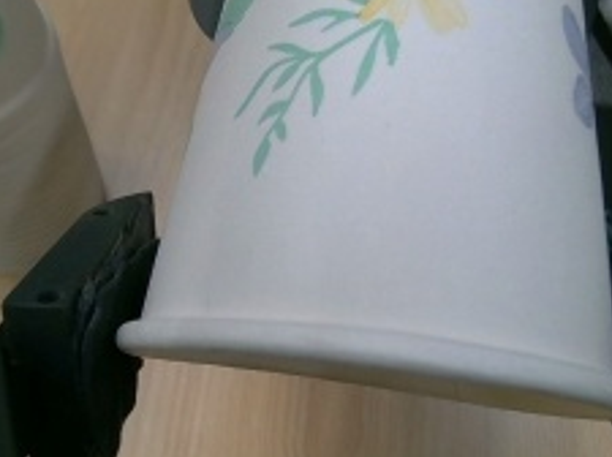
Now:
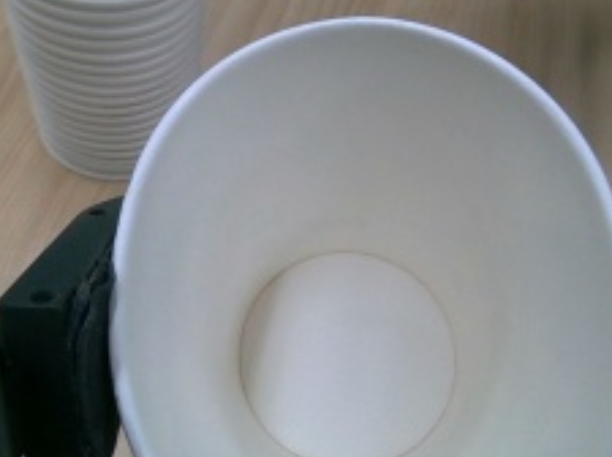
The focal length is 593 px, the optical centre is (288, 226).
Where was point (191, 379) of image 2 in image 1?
out of view
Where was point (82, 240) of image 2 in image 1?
on the gripper
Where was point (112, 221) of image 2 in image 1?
on the gripper
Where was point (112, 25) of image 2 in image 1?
out of view
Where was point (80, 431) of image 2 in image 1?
on the gripper
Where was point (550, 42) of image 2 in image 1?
hidden
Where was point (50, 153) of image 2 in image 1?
out of view
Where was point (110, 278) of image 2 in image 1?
on the gripper
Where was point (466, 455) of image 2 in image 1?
out of view
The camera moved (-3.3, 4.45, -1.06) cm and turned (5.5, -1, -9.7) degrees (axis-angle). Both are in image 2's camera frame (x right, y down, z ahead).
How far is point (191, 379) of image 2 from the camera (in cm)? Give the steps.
Same point in image 1: out of view, so can't triangulate
Depth: about 9.2 cm
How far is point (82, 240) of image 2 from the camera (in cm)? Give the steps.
Same point in image 1: it moves with the camera, so can't triangulate
Depth: about 8.1 cm
